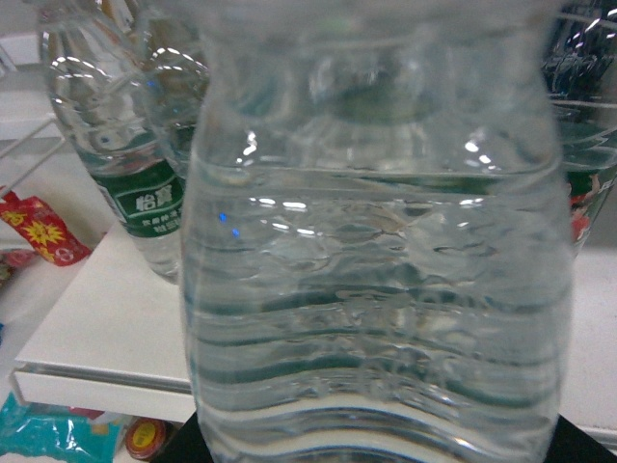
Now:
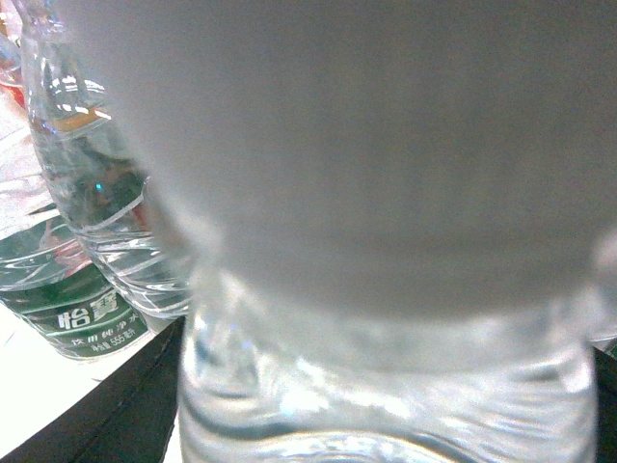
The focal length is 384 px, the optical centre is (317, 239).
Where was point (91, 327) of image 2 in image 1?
[155, 211]
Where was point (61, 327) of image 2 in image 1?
[137, 209]
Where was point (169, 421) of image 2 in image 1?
on the gripper
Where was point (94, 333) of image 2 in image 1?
[157, 216]
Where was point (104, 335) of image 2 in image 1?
[162, 219]
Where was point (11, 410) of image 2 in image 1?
[94, 298]
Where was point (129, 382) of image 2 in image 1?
on the gripper
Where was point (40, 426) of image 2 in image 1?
[114, 306]
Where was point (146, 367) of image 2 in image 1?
on the gripper
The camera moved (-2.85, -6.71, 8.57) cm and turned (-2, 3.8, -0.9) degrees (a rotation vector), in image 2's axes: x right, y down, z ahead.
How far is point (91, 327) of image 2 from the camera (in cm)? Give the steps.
Same point in image 1: (155, 211)
Lens distortion: small
With the camera's turn undone = (155, 211) rotated by (2, -3.8, 0.9) degrees = (124, 194)
Disparity in y = 194 - 327 = -133 px
Pixels from centre = 194 - 239 = -45 px
Depth = (focal length * move down - pixels from centre * move ahead) / disparity = (384 * (-6.71) - (-45) * 8.57) / (-133) = (-2576.64 - (-385.65)) / (-133) = -2190.99 / (-133) = 16.5 cm
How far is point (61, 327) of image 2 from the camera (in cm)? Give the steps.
Same point in image 1: (137, 209)
Lens distortion: small
With the camera's turn undone = (137, 209) rotated by (2, -3.8, 0.9) degrees = (105, 191)
Disparity in y = 191 - 327 = -136 px
Pixels from centre = 191 - 239 = -48 px
Depth = (focal length * move down - pixels from centre * move ahead) / disparity = (384 * (-6.71) - (-48) * 8.57) / (-136) = (-2576.64 - (-411.36)) / (-136) = -2165.28 / (-136) = 15.9 cm
